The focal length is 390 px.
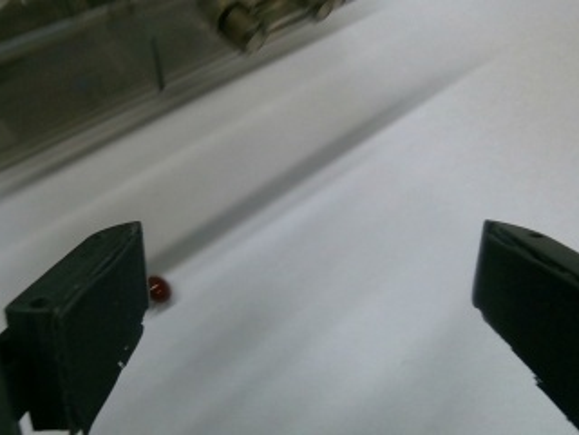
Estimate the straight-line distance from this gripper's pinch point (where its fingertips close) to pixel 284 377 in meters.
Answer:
0.06

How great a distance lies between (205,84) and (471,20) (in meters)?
0.17

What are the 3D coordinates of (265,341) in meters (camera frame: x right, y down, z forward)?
(-0.009, 0.047, 0.148)

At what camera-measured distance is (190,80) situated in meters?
0.20

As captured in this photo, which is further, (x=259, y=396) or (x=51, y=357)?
(x=259, y=396)

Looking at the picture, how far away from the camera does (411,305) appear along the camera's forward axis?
6.36 inches

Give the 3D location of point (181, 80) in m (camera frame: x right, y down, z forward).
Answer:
(-0.057, -0.072, 0.204)

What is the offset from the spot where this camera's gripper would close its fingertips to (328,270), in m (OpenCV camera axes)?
(0.013, 0.015, 0.050)

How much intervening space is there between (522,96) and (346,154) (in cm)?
11.3

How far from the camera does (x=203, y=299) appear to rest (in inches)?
6.01

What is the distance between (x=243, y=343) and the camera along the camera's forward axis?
147mm

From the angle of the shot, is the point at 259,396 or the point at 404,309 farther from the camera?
the point at 404,309

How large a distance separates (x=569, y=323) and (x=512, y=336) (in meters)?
0.01

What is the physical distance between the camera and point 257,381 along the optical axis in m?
0.14

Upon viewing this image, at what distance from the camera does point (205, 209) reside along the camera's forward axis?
6.73 inches

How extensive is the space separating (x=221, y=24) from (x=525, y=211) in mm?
162

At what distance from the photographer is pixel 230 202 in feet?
0.57

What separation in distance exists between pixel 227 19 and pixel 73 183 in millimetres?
110

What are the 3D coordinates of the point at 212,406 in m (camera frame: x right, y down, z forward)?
(-0.027, 0.066, 0.136)

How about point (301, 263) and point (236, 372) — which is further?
point (301, 263)

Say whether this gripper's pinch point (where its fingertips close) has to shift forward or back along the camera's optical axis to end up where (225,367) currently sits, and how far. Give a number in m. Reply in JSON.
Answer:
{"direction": "forward", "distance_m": 0.028}

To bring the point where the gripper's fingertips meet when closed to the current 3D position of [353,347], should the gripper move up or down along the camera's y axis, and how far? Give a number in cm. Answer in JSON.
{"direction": "down", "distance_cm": 4.2}

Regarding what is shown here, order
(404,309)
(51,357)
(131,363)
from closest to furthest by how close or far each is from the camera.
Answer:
(51,357), (131,363), (404,309)

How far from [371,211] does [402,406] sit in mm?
80

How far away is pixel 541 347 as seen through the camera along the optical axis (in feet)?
0.25

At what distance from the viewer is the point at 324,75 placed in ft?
0.71

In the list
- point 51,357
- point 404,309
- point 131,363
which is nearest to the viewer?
point 51,357
